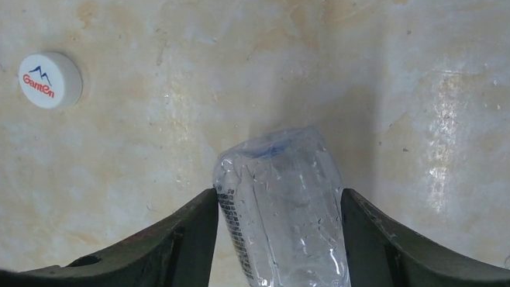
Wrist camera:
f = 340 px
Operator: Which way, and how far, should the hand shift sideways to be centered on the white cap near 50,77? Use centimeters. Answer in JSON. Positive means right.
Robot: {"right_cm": -12.9}
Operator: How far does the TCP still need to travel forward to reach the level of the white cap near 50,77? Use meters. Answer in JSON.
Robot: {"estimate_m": 0.070}
